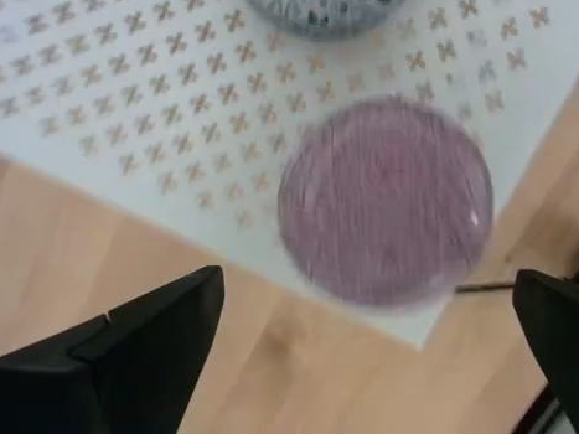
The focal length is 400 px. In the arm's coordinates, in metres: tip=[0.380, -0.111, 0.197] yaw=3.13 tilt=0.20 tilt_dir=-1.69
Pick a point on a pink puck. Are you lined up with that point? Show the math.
Pink puck: pixel (386, 199)
Where the gripper would land: (363, 273)
Error right in the image ≈ 0.007 m
Error up in the image ≈ 0.022 m
Image right, in the arm's axes = (cos(yaw), sin(yaw)) = (cos(3.13), sin(3.13)) = (-1.000, 0.012)
Image up, in the arm's axes = (-sin(yaw), cos(yaw)) = (-0.012, -1.000)
Move = error right * image right + error up * image up = 0.007 * (-1.000, 0.012) + 0.022 * (-0.012, -1.000) = (-0.007, -0.022) m
New position = tip + move = (0.380, -0.111) + (-0.007, -0.022) = (0.373, -0.133) m
Distance to move = sqrt((-0.007)^2 + (-0.022)^2) = 0.023 m
Lined up (within 0.02 m)? 0.023 >= 0.02, so no
